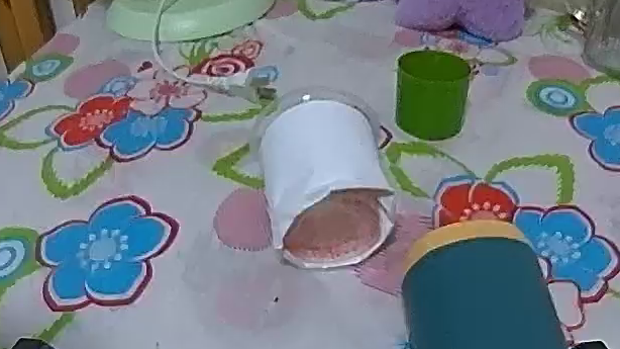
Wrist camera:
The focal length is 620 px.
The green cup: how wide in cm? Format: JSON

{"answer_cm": 4.8}

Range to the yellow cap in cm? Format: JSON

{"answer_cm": 27.6}

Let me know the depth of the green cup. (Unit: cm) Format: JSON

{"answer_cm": 44.5}

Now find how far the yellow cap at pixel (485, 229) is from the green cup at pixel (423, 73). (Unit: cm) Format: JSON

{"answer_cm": 19.6}

